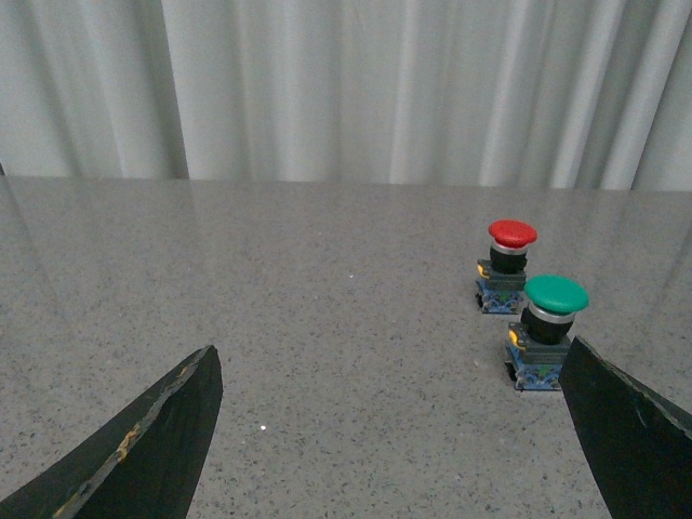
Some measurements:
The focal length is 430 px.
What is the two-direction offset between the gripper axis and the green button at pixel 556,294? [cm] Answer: right by 12.0, down by 8.1
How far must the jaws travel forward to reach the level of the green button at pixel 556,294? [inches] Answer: 5.6
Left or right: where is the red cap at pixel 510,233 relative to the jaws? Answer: right
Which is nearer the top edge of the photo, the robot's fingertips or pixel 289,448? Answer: the robot's fingertips
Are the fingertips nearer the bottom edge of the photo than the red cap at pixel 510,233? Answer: yes
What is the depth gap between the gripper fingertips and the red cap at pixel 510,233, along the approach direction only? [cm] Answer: 23.3
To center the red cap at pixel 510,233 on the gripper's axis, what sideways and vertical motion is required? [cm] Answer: right by 12.3, down by 8.3
